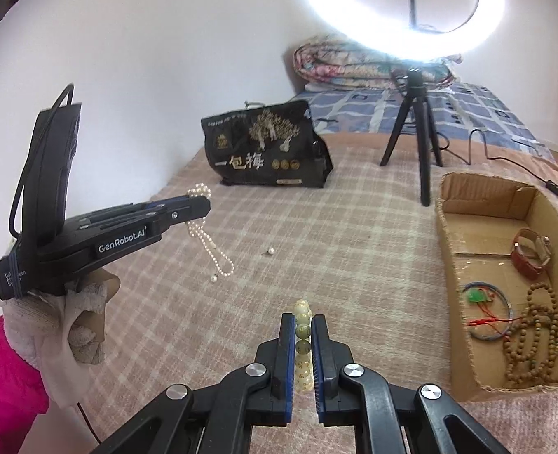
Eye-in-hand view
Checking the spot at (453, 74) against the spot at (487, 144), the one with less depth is the spot at (487, 144).
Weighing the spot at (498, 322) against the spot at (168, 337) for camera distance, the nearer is the spot at (498, 322).
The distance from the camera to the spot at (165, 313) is 306 millimeters.
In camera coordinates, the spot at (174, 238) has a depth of 426 millimeters.
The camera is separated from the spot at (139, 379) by 238 millimeters.
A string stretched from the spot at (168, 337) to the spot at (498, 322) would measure 377 millimeters.
